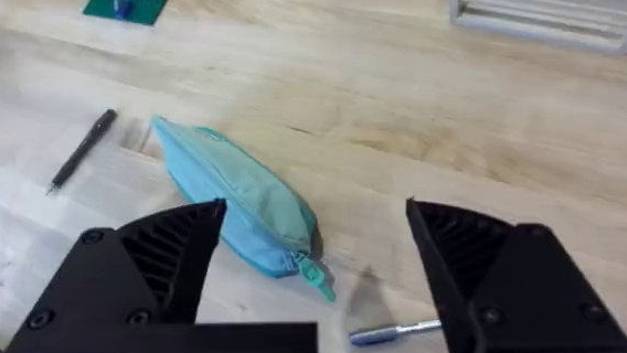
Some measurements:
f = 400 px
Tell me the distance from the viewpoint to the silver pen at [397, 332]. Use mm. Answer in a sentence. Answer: In camera coordinates, the silver pen at [397, 332] has a depth of 376 mm.
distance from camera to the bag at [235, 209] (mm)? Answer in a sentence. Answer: The bag at [235, 209] sits 367 mm from the camera.
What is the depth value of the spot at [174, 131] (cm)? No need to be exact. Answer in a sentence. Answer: The spot at [174, 131] lies at roughly 42 cm from the camera.
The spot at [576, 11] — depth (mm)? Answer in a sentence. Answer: From the lens, the spot at [576, 11] is about 417 mm away.
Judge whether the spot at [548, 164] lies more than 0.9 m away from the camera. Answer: Nope
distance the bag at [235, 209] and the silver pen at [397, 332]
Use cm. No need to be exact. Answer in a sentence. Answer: Measured point to point, the bag at [235, 209] and the silver pen at [397, 332] are 19 cm apart.
